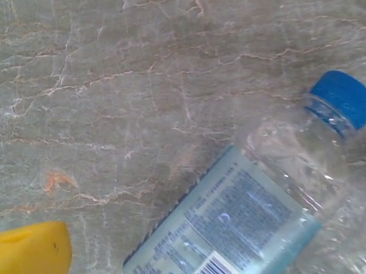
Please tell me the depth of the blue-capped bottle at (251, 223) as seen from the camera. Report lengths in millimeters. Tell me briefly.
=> It's 146mm away.
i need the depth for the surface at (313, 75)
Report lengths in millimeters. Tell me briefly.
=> Roughly 199mm from the viewpoint.
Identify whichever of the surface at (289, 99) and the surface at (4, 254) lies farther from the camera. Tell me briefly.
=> I think the surface at (289, 99).
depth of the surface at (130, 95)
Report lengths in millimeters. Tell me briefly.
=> Depth: 211mm.
